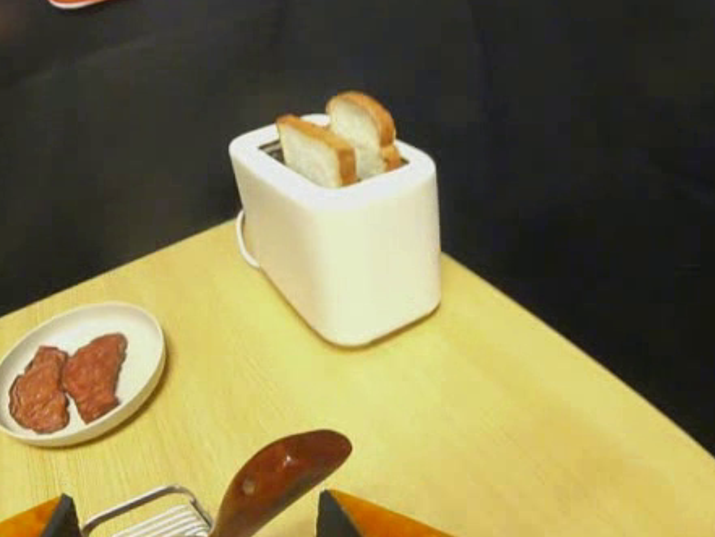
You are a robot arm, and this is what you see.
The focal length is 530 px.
Straight-line distance, the white toaster at pixel (344,232) to the spot at pixel (68,451): 320 millimetres.
From the lens, the wooden table at pixel (522,427) is about 364 millimetres away.
The range from the camera to the white toaster at pixel (344,232) is 378 millimetres.
The distance separating the spot at pixel (321,406) and the wooden table at pixel (522,427) is roughly 163 millimetres.
The estimated depth of the spot at pixel (341,305) from the camera is 421 millimetres.
Measured in 3D, the distance from the spot at pixel (52,18) to the spot at pixel (177,346) is 512 millimetres.
